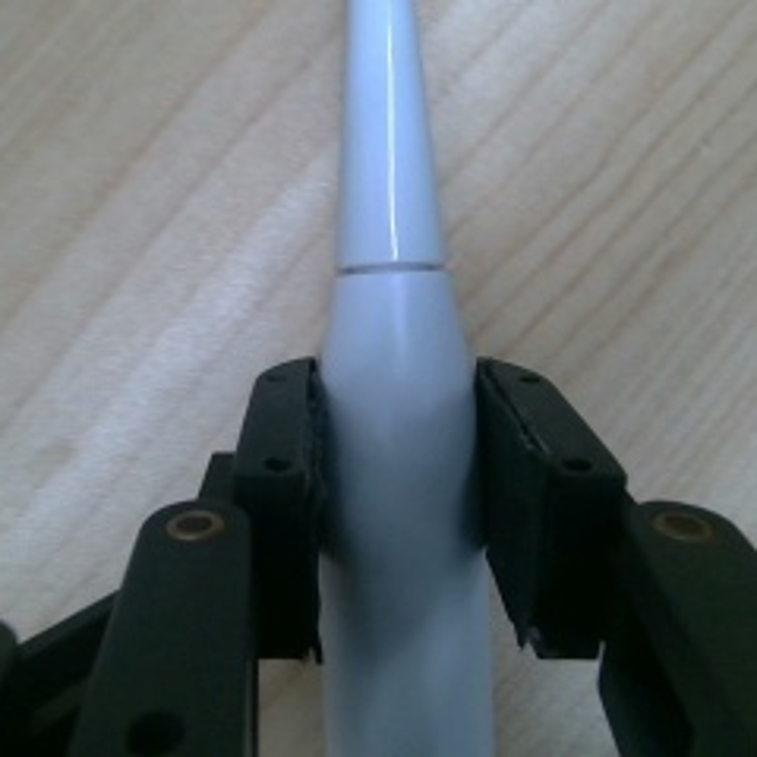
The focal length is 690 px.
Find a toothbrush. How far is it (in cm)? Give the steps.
Pixel: (405, 635)
Endpoints: (325, 381), (470, 376)
Span in pixels = sqrt((470 - 325)^2 + (381 - 376)^2) = 145 px
Physical span: about 1.8 cm
Distance = focal length * physical span / span in pixels = 690 * 1.8 / 145 = 8.6 cm
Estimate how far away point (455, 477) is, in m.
0.08
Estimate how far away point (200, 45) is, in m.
0.11
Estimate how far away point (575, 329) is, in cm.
11.1
